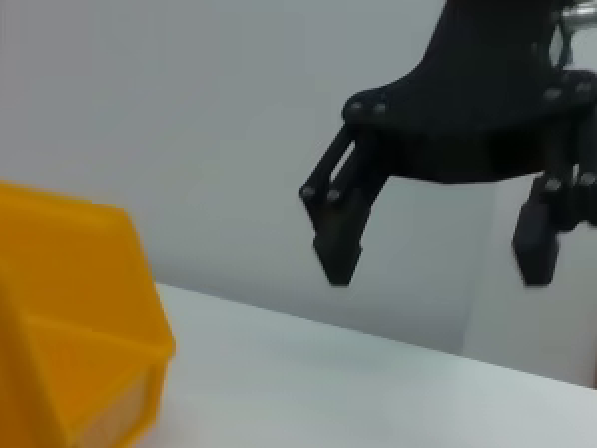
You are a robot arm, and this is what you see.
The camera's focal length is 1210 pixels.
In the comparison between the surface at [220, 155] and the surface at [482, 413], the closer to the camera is the surface at [482, 413].
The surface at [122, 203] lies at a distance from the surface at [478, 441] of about 0.358 m.
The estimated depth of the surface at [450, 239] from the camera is 0.894 m.
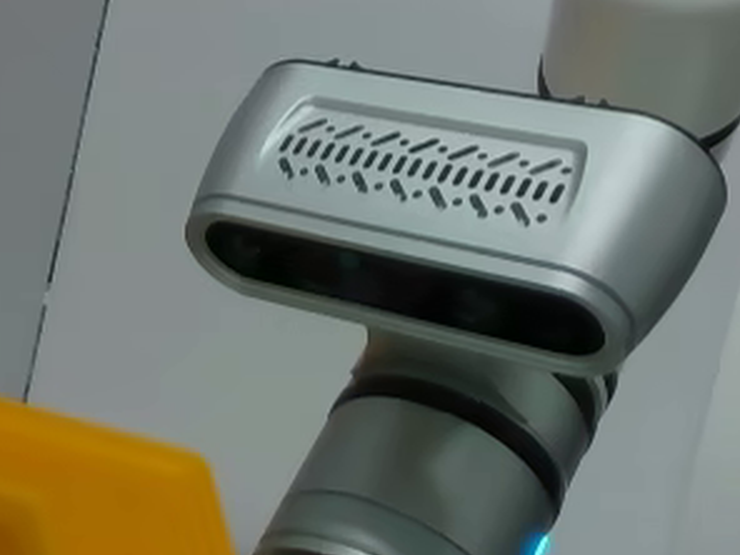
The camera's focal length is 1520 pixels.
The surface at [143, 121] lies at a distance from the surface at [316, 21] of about 0.122 m.
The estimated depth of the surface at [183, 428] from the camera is 0.923 m.
